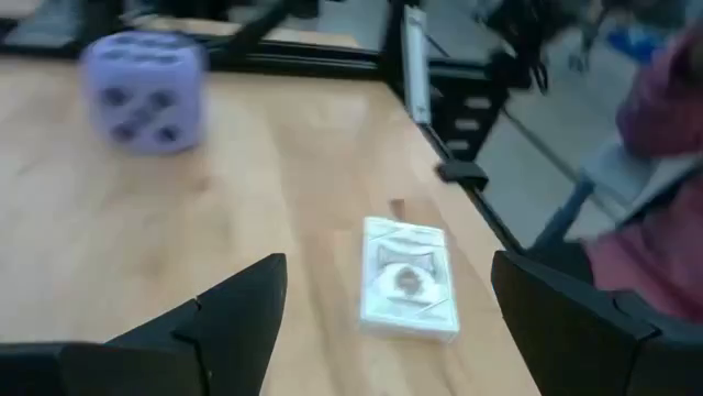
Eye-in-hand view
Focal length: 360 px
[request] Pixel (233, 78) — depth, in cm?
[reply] About 44.7 cm
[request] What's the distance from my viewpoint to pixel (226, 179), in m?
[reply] About 0.313 m
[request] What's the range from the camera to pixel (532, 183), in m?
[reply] About 1.702 m
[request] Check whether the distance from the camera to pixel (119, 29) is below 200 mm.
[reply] No
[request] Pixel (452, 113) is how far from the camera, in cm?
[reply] About 59.6 cm
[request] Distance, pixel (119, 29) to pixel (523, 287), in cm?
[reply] About 50.0 cm
